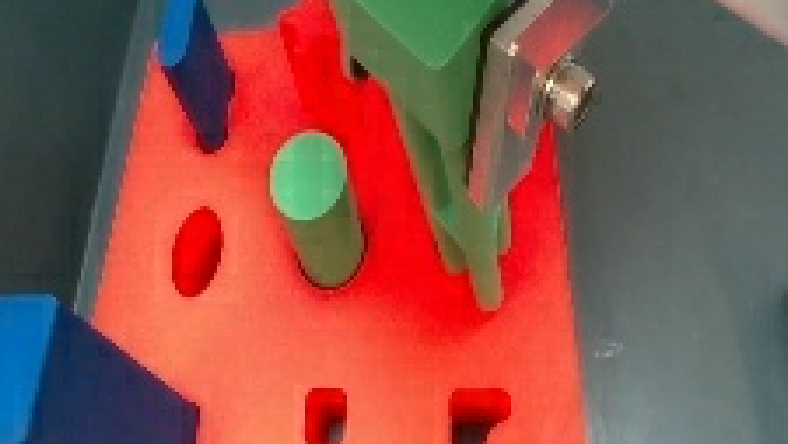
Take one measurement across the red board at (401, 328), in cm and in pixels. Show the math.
Physical size ≈ 22.7 cm
Opposite edges: (97, 320), (573, 334)
Size in pixels = √((573 − 97)² + (334 − 320)²) = 476 px
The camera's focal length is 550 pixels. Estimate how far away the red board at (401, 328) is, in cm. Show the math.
Depth = focal length × physical size ÷ size in pixels = 550 × 22.7 ÷ 476 = 26.2 cm
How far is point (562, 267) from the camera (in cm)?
25.6
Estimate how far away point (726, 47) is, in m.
0.35
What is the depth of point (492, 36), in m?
0.11
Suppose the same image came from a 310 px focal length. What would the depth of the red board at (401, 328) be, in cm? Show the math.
Depth = focal length × physical size ÷ size in pixels = 310 × 22.7 ÷ 476 = 14.8 cm
